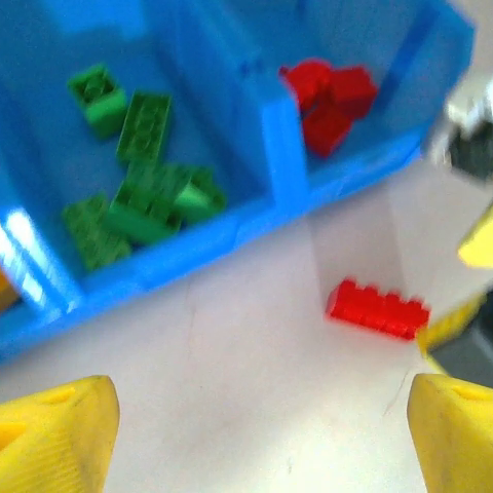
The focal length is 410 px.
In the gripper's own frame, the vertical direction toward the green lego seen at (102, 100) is up.
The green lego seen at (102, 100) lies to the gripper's left.
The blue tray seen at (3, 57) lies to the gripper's left.
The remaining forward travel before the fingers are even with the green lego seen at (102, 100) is 246 mm.
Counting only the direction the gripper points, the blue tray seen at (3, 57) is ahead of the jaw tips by 247 mm.
